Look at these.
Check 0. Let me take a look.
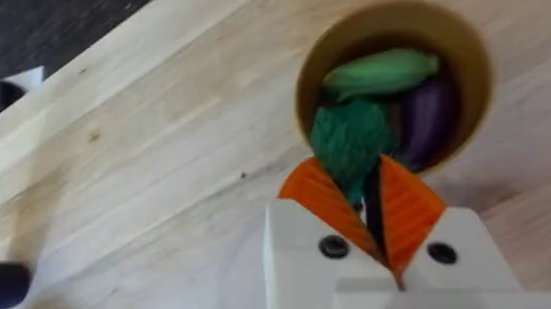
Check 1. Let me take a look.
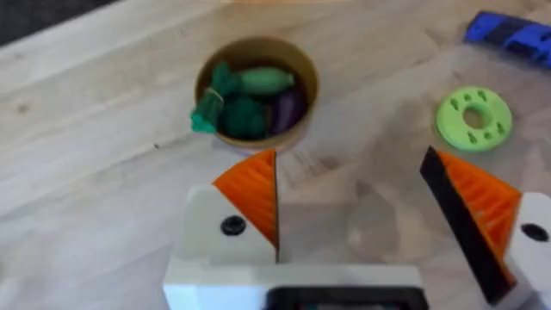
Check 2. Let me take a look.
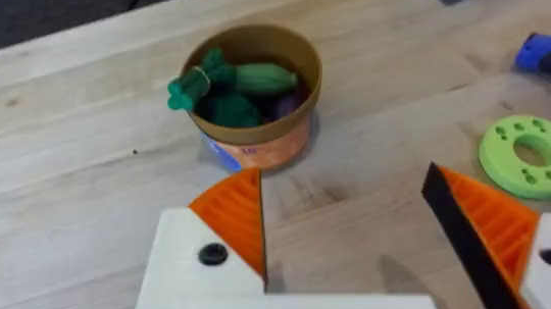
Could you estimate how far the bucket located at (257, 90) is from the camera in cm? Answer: About 35.1 centimeters.
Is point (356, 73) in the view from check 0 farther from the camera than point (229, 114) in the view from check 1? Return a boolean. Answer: False
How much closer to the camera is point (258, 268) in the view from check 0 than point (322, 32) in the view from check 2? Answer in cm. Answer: 15.1 centimeters.
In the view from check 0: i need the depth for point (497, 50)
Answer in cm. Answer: About 29.0 centimeters.
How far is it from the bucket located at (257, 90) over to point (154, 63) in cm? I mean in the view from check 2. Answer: About 16.4 centimeters.
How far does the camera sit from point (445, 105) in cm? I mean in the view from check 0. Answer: About 26.7 centimeters.
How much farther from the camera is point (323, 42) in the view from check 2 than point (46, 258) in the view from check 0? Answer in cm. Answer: 7.3 centimeters.
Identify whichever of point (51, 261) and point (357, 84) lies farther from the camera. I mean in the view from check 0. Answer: Point (51, 261).
